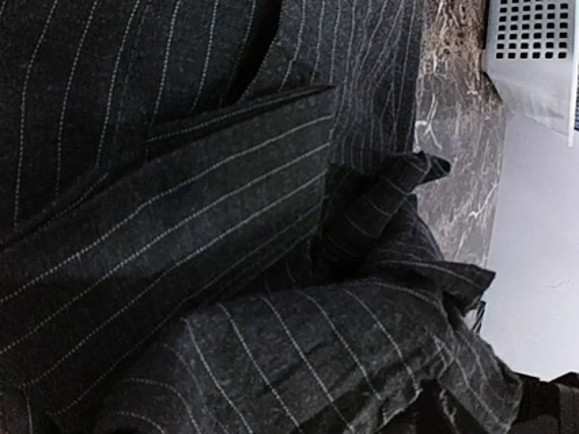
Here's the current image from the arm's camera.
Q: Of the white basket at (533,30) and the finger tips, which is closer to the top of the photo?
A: The white basket at (533,30).
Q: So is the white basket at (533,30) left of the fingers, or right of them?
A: Right.
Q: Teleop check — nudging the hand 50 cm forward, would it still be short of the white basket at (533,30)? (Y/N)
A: N.
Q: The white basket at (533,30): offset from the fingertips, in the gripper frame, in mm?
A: 244 mm right / 39 mm up / 370 mm forward.
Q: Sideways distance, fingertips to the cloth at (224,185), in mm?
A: 19 mm left.
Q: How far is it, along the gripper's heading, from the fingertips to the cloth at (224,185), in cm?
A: 4.8 cm.
